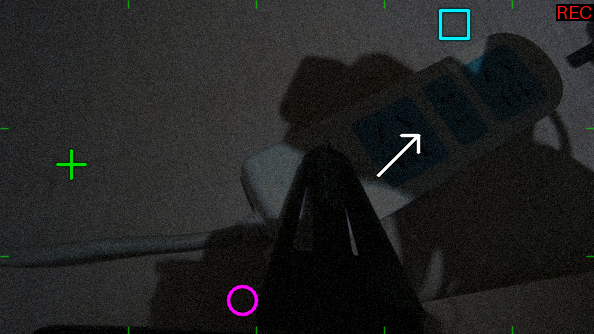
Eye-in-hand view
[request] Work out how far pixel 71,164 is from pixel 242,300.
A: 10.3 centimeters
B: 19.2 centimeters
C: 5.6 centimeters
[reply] A
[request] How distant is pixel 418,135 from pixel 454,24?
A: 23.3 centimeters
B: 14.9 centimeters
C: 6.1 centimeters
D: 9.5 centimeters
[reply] D
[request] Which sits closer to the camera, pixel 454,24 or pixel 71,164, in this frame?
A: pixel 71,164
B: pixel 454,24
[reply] A
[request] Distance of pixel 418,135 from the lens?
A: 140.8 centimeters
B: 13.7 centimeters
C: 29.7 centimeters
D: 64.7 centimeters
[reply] B
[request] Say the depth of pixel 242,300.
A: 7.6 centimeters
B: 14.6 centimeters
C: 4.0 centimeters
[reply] B
